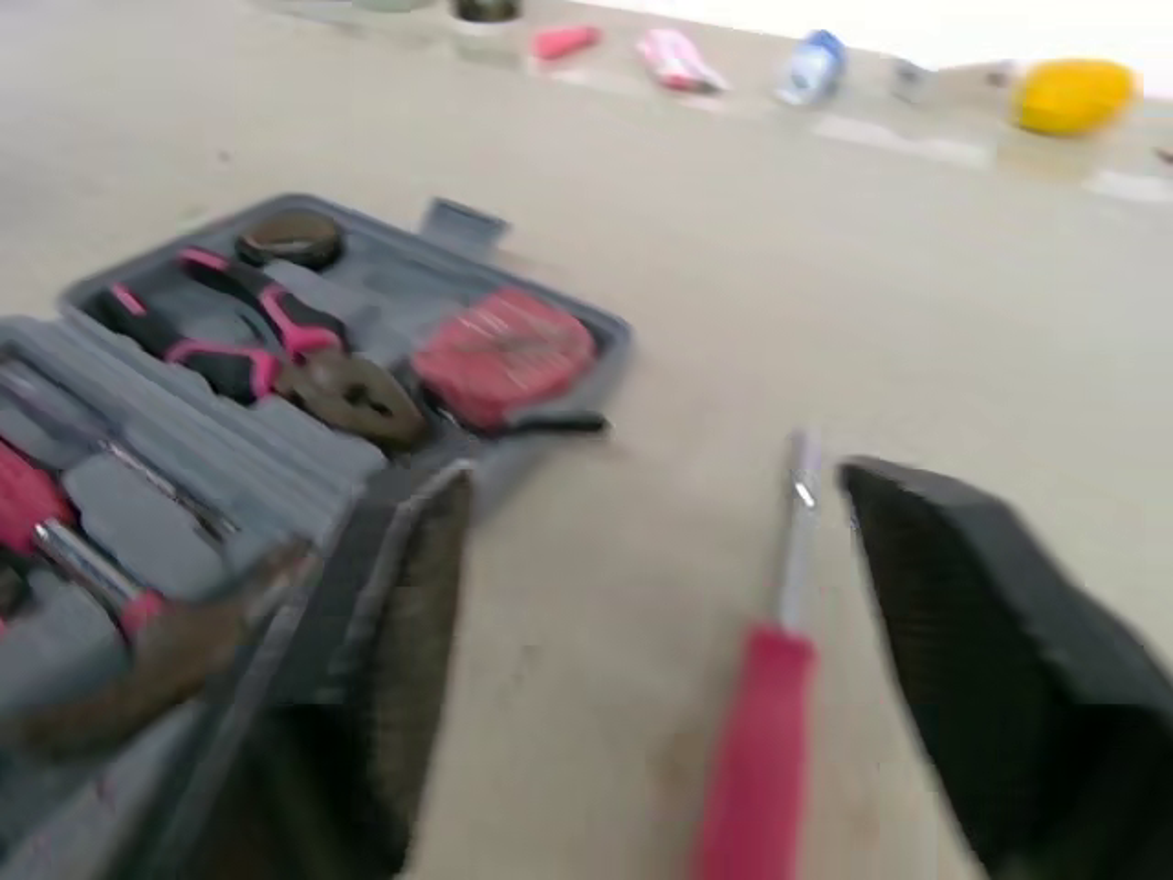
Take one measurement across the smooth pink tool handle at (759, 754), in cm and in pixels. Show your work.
Physical size ~ 1.9 cm
Opposite edges: (717, 750), (805, 760)
Size in pixels = sqrt((805 - 717)**2 + (760 - 750)**2) = 89 px
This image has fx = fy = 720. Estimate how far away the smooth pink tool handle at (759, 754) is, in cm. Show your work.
Distance = focal length * physical size / size in pixels = 720 * 1.9 / 89 = 15.4 cm
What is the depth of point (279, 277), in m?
0.289
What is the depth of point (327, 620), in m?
0.062
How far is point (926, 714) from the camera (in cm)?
7.7
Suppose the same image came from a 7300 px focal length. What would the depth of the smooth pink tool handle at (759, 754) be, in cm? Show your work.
Distance = focal length * physical size / size in pixels = 7300 * 1.9 / 89 = 155.8 cm
